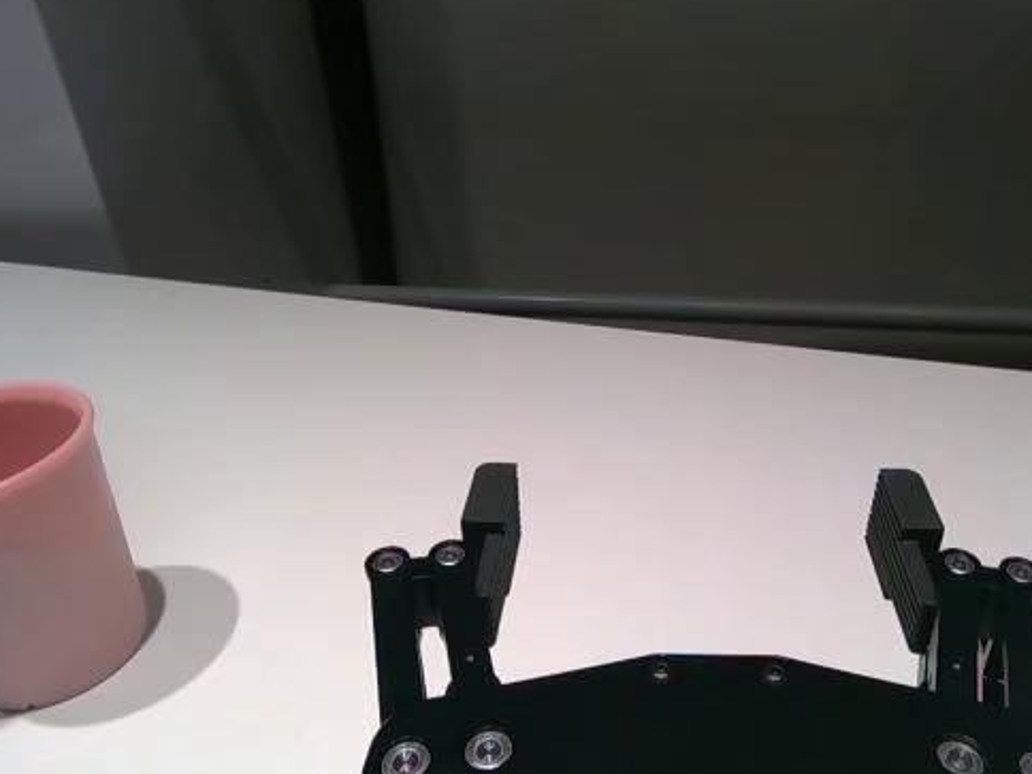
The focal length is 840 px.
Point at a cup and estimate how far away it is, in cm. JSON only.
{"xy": [18, 549], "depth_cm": 23.0}
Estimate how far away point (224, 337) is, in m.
0.469
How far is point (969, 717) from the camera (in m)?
0.108
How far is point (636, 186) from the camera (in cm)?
91.0
